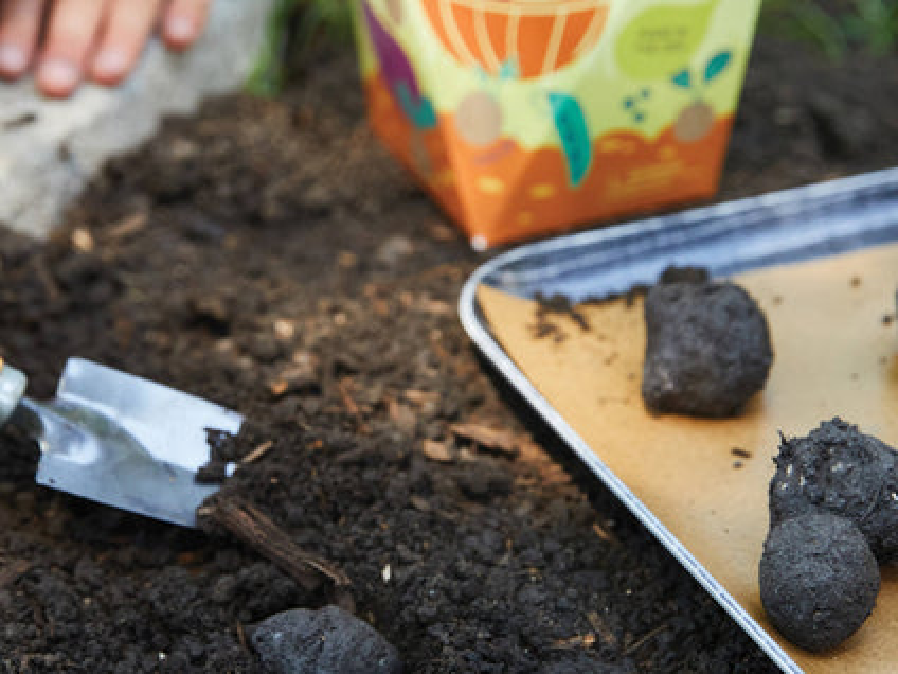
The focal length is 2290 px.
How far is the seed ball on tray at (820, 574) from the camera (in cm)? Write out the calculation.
Endpoints: (819, 512), (819, 653)
Physical span ≈ 4.3 cm
Span in the image = 653 - 512 = 141 px
Depth = focal length × physical span / span in the image = 2290 × 4.3 / 141 = 69.8 cm
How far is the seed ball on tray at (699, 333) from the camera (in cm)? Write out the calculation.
Endpoints: (705, 268), (705, 418)
Physical span ≈ 5.1 cm
Span in the image = 418 - 268 = 150 px
Depth = focal length × physical span / span in the image = 2290 × 5.1 / 150 = 77.9 cm
